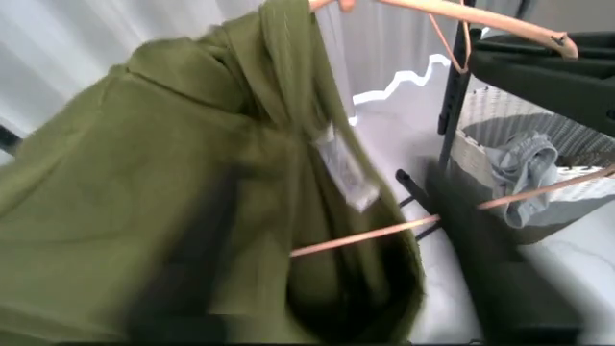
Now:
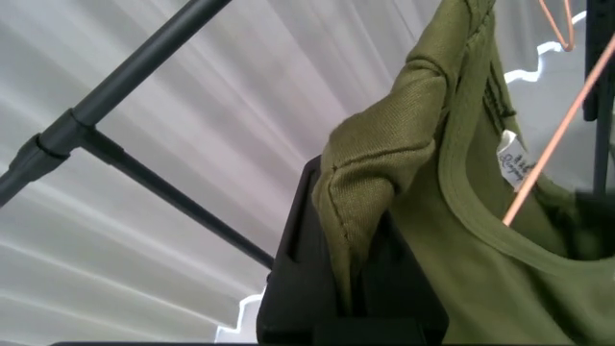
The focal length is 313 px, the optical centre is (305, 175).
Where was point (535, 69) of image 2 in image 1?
[423, 75]
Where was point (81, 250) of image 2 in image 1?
out of view
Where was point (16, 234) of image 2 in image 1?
out of view
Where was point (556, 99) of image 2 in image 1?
[432, 106]
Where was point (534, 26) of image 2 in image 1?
[432, 37]
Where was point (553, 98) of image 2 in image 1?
[429, 105]
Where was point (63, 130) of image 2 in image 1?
out of view
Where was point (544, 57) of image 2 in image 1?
[433, 67]
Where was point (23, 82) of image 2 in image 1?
out of view
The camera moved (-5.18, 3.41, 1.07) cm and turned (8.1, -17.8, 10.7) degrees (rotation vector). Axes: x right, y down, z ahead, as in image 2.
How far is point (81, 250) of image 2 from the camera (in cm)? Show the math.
Same point in image 1: out of view, so can't triangulate
Depth ≈ 106.1 cm
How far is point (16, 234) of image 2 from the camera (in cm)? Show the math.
Same point in image 1: out of view, so can't triangulate
Depth ≈ 94.9 cm
